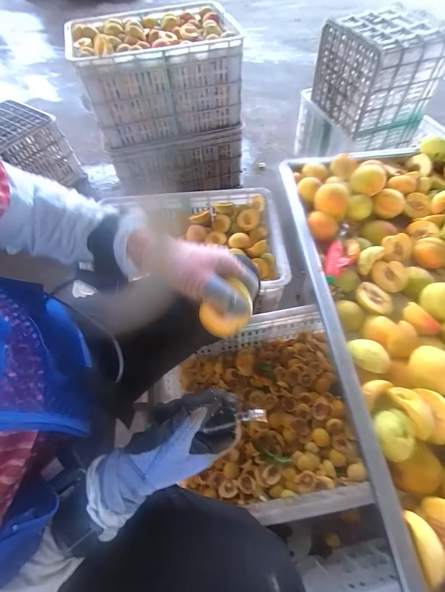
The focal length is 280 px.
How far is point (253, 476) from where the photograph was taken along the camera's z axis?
0.61m

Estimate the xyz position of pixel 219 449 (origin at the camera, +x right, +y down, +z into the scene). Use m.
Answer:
(-0.002, 0.162, 0.307)

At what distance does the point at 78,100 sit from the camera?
6.665 feet

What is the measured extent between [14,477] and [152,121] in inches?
42.00

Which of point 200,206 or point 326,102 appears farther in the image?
point 326,102

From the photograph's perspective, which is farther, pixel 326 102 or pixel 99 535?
pixel 326 102

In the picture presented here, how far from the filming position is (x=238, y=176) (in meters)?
1.21

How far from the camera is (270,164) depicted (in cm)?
133.0

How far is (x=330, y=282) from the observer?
0.47 meters

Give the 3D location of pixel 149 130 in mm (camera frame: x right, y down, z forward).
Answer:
(-263, -604, 990)

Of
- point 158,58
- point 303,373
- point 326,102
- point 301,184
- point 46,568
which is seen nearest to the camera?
point 46,568

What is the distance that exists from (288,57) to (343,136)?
1584mm

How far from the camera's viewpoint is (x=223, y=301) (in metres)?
0.30

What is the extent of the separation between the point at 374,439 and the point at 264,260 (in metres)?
0.52

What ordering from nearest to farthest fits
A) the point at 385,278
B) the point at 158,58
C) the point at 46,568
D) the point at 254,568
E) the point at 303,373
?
the point at 46,568
the point at 254,568
the point at 385,278
the point at 303,373
the point at 158,58

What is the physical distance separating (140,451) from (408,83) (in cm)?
126.5

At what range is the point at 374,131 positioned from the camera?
3.267 feet

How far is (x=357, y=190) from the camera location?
0.57 meters

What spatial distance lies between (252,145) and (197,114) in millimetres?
571

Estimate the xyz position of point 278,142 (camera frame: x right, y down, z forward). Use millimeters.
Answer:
(310, -842, 1471)

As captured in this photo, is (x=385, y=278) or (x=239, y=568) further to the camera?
(x=385, y=278)

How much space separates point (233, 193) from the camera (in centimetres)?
86.2

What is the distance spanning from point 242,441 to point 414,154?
2.544 feet
